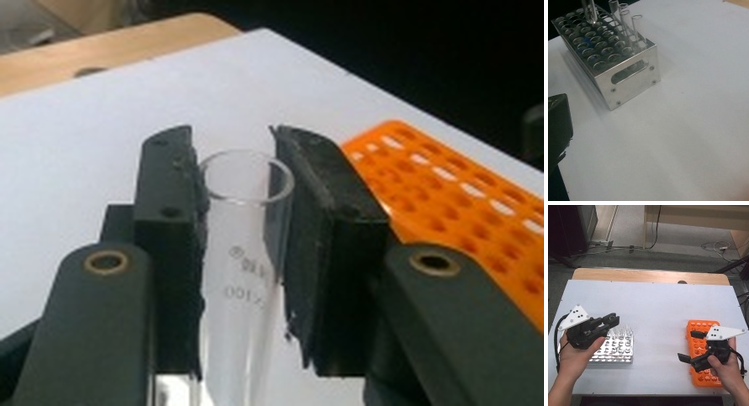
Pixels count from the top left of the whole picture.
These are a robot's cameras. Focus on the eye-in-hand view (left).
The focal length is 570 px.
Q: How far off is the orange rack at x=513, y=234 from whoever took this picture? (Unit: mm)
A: 412
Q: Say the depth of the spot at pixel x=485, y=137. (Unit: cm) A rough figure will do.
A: 120
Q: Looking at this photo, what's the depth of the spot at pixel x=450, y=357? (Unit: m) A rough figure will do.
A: 0.06
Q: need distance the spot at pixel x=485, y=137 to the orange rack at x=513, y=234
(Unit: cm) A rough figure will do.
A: 84
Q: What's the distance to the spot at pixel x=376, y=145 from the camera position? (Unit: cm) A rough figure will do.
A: 46
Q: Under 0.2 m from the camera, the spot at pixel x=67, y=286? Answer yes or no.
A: Yes.
